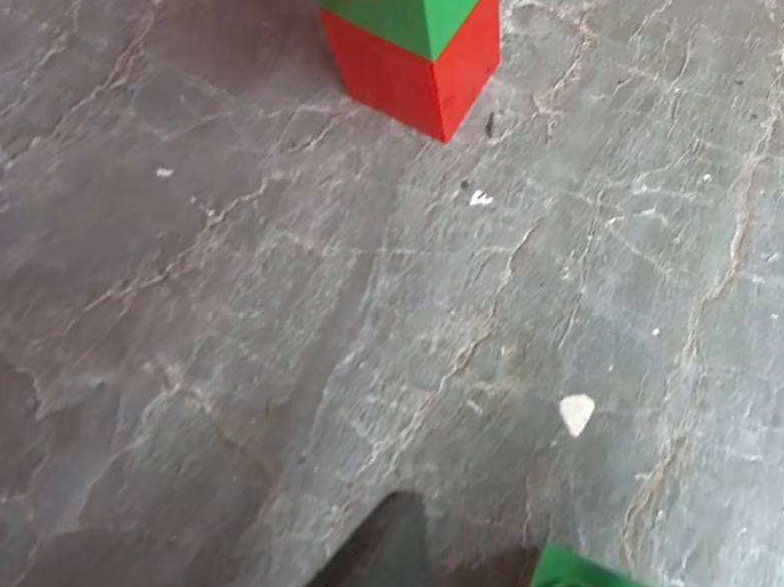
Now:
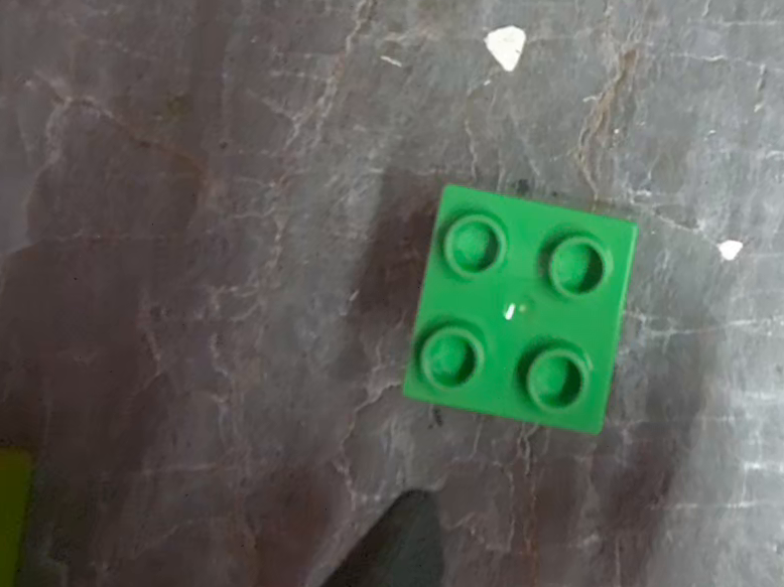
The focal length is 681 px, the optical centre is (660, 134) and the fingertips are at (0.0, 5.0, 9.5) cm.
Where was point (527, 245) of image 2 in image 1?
out of view
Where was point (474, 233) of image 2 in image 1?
out of view
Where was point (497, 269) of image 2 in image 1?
out of view
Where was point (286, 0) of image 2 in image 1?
[400, 335]
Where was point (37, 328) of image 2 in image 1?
out of view
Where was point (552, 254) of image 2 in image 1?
out of view
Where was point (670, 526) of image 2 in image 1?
out of view
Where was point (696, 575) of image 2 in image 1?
out of view
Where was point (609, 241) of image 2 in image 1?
out of view
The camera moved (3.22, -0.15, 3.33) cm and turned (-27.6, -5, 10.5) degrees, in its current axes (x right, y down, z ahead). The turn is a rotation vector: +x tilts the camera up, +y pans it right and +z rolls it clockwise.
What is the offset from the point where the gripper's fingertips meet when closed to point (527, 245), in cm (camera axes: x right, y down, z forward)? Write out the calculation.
Same point in image 1: out of view, so can't triangulate
Estimated depth ≈ 10.7 cm
Right of the camera = (x - centre x) × depth / focal length = (527 - 660) × 10.7 / 681 = -2.1 cm
Down from the camera = (y - centre y) × depth / focal length = (245 - 134) × 10.7 / 681 = 1.7 cm
From the fingertips = (right, down, depth) - fingertips = (-2.1, 1.7, 10.7) - (0.0, 5.0, 9.5) = (-2.1, -3.3, 1.2) cm
If I closed now, would that point be between the fingertips? no
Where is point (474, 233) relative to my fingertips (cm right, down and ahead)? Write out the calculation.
Same point in image 1: out of view, so can't triangulate
Estimated depth ≈ 10.7 cm
Right of the camera = (x - centre x) × depth / focal length = (474 - 660) × 10.7 / 681 = -2.9 cm
Down from the camera = (y - centre y) × depth / focal length = (233 - 134) × 10.7 / 681 = 1.6 cm
From the fingertips = (right, down, depth) - fingertips = (-2.9, 1.6, 10.7) - (0.0, 5.0, 9.5) = (-2.9, -3.4, 1.2) cm
If I closed now, would that point be between the fingertips? no
